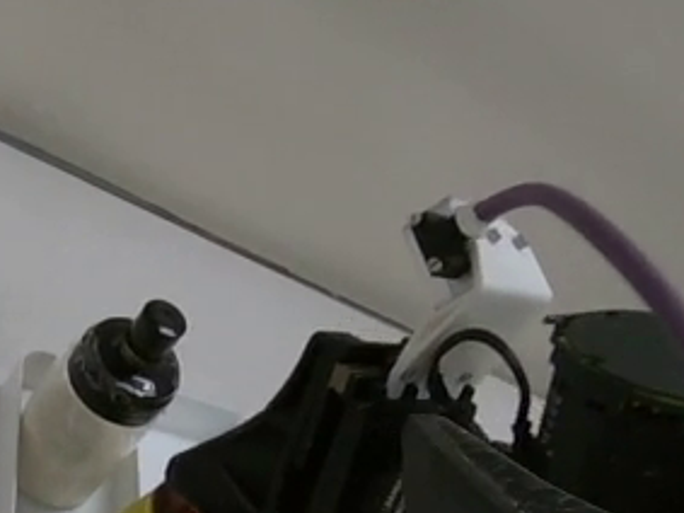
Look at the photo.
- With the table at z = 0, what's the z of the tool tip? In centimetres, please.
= 33.7
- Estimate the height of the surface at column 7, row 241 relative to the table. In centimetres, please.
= 0.0
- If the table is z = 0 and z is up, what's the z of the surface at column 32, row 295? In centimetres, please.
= 0.0
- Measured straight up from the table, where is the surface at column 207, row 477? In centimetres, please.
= 16.9
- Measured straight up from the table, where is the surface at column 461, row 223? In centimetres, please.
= 31.1
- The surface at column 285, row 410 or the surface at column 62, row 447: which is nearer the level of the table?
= surface at column 62, row 447
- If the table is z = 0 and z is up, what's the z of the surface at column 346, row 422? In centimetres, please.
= 24.1
